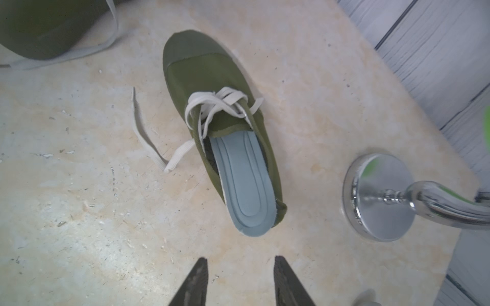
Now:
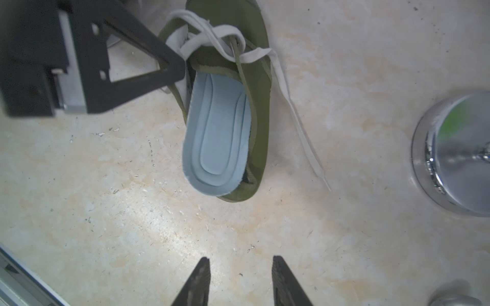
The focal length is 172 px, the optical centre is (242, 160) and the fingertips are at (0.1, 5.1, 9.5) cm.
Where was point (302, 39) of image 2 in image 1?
[269, 92]
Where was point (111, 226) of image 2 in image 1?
[50, 266]
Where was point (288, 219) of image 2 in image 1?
[250, 249]
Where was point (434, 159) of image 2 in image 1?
[356, 197]
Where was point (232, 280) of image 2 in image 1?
out of view
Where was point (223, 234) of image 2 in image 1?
[188, 266]
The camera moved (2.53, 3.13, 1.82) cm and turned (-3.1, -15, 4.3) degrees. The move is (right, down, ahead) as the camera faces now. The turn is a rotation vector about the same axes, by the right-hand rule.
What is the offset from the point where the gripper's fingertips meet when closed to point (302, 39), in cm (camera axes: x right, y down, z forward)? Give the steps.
Match in image 1: (269, 92)
Lens distortion: small, but non-square pixels can throw off triangulation
Estimated depth ≈ 24.0 cm
Right of the camera ≈ 8.4 cm
Down from the camera ≈ -15.7 cm
From the fingertips = (right, down, depth) − fingertips = (8.4, -15.7, 24.0) − (0.1, 5.1, 9.5) = (8.3, -20.8, 14.5) cm
Would closing now pinch that exact spot? no
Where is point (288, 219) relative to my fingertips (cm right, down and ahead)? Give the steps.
Match in image 1: (250, 249)
Lens distortion: small, but non-square pixels can throw off triangulation
Estimated depth ≈ 22.8 cm
Right of the camera ≈ 6.1 cm
Down from the camera ≈ 7.3 cm
From the fingertips = (right, down, depth) − fingertips = (6.1, 7.3, 22.8) − (0.1, 5.1, 9.5) = (6.0, 2.2, 13.3) cm
Would closing now pinch that exact spot? no
